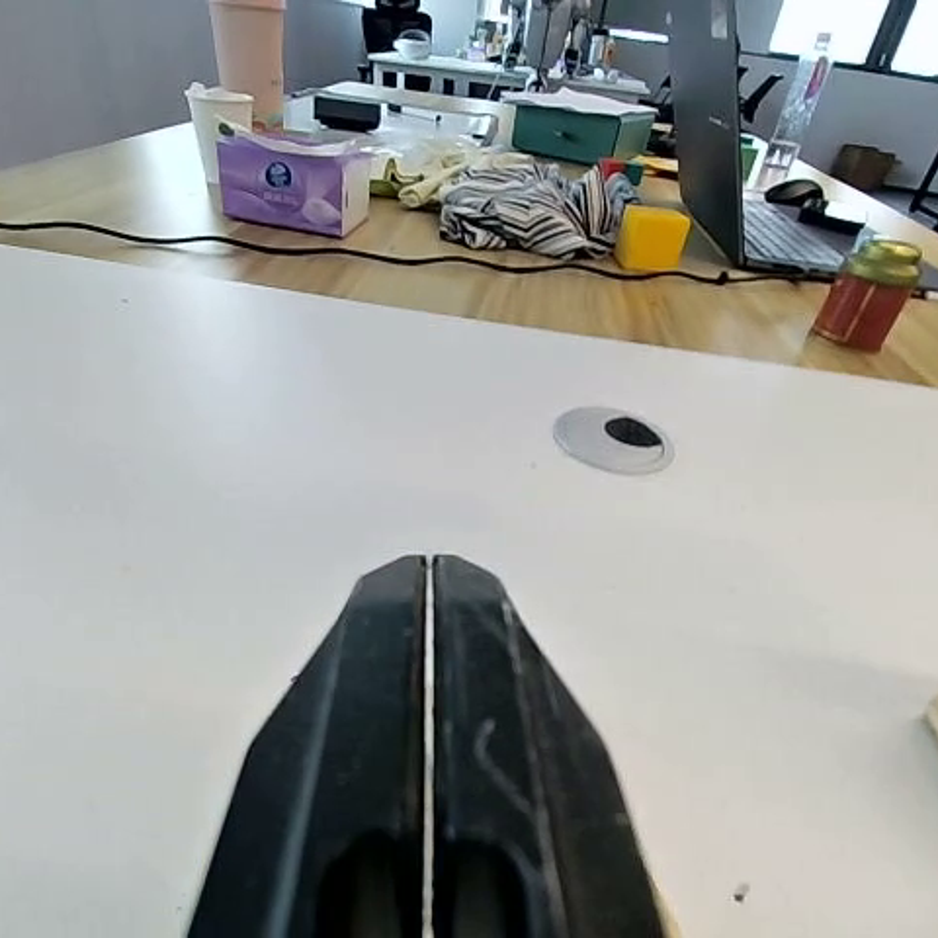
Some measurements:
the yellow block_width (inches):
2.3
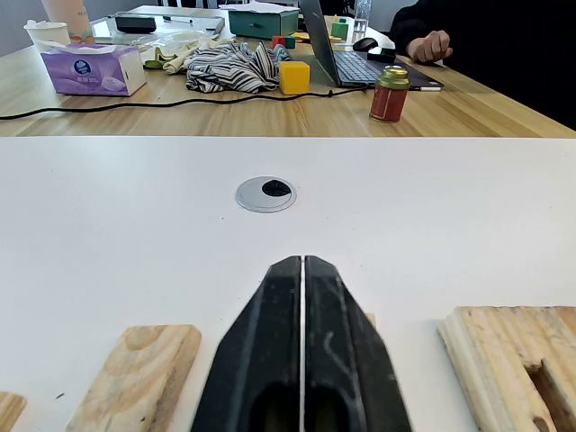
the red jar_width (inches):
2.0
